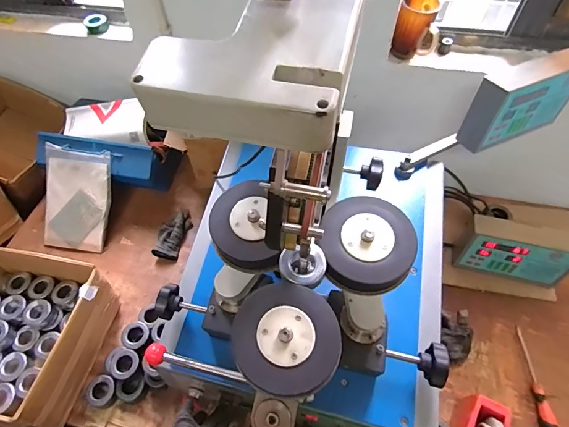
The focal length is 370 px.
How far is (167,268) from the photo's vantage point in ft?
3.197

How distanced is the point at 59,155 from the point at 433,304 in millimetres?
988

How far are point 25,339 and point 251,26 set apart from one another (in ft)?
3.109

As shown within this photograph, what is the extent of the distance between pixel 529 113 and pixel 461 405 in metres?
0.601

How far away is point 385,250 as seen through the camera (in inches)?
19.97

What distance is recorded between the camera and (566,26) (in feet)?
2.747

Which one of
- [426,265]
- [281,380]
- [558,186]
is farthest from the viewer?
[558,186]

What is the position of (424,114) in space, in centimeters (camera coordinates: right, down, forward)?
(34.4, -24.6, 94.1)

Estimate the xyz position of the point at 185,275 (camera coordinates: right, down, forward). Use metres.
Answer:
(-0.202, 0.126, 0.729)

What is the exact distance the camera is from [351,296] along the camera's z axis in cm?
58.1

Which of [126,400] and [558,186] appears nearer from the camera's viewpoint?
[126,400]

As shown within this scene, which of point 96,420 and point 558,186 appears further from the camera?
point 558,186

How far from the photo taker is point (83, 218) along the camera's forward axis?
96.0cm

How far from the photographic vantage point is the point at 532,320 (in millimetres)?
915

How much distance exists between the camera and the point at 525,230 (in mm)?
872

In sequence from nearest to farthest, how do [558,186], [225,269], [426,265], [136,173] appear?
[225,269]
[426,265]
[136,173]
[558,186]

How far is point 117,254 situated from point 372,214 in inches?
29.86

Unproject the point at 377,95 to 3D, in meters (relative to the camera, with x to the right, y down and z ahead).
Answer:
(0.227, -0.294, 0.933)

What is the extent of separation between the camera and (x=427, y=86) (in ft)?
2.959

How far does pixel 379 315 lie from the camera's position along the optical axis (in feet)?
1.879

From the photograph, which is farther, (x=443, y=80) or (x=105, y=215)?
(x=105, y=215)

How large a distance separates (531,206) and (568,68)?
447 mm

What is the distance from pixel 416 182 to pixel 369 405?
45.8cm
